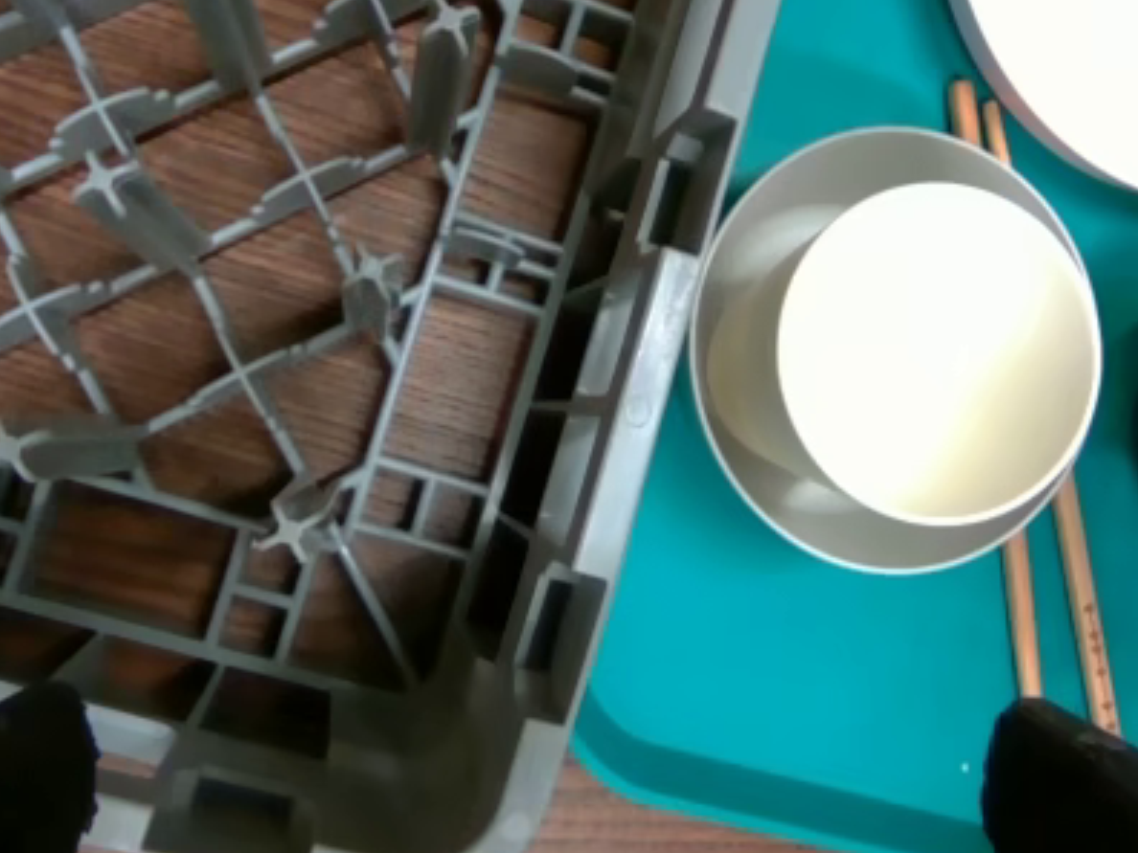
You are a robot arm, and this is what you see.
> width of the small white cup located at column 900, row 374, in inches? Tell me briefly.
3.1 in wide.
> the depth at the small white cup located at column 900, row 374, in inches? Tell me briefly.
I'd say 8.2 in.
